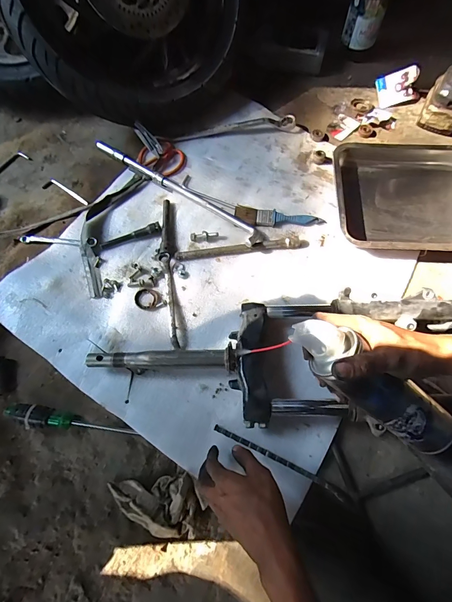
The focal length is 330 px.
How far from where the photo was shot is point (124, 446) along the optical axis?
20.91 inches

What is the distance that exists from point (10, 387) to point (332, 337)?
0.553 meters

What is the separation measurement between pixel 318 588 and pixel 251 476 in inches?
6.88

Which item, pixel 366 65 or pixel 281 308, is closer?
pixel 281 308

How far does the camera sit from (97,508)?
1.640 feet

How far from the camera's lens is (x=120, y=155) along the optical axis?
28.59 inches

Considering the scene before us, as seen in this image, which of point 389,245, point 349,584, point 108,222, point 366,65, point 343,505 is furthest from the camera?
point 366,65

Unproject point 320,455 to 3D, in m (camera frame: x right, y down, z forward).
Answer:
(0.145, 0.240, 0.503)

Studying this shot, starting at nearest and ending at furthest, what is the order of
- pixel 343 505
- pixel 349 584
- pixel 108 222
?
pixel 349 584 < pixel 343 505 < pixel 108 222

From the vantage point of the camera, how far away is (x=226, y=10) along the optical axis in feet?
2.278

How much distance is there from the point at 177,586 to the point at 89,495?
0.596ft

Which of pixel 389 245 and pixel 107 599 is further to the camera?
pixel 389 245

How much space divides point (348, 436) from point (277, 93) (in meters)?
0.786

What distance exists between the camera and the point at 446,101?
2.238 feet

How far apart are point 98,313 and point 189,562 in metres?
0.428

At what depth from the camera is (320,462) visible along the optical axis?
499 millimetres

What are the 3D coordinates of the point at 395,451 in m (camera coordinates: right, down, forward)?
(0.267, 0.237, 0.514)

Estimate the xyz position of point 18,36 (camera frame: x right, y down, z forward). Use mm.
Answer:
(-383, -489, 601)

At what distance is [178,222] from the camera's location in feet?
2.255

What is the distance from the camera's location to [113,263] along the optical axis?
2.170 feet

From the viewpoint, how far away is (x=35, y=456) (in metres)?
0.534

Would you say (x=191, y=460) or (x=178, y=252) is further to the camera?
(x=178, y=252)

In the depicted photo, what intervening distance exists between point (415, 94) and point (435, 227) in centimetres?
36.9
